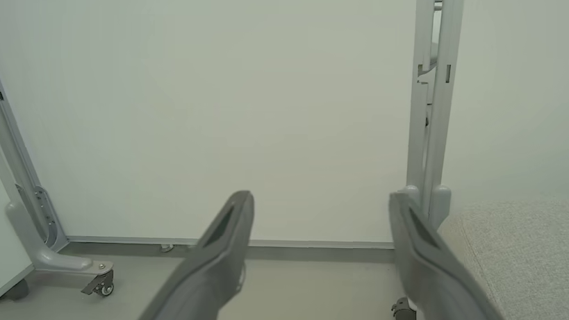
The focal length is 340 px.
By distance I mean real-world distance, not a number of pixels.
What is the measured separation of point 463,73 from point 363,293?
0.52 metres

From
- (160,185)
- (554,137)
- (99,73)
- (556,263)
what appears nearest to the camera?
(556,263)

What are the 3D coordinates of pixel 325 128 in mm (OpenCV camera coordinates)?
(90, -69, 738)

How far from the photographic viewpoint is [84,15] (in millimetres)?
740

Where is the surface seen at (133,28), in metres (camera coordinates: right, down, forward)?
(-0.312, -0.271, 0.732)

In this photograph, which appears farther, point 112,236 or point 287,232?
point 112,236

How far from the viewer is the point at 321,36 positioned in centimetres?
67.3

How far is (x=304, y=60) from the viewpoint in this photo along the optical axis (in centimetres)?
69.4

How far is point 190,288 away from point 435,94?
2.286 feet

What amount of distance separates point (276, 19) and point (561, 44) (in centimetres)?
53.4

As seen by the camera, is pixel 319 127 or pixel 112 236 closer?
pixel 319 127

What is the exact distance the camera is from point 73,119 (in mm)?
842

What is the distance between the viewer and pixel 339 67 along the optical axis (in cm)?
68.7

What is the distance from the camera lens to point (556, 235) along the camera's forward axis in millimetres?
357

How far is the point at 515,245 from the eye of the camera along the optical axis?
1.191 feet

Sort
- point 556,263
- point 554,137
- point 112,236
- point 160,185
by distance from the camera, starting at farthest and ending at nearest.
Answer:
point 112,236
point 160,185
point 554,137
point 556,263

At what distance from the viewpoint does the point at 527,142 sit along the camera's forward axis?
66.6cm

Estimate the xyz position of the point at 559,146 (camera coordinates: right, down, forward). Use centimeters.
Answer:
(56.4, -2.9, 65.5)

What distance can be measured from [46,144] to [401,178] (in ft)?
2.87

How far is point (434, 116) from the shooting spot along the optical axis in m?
0.69

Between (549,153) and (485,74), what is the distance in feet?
0.72

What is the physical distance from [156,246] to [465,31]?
0.95 meters

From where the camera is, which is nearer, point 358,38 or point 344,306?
point 358,38
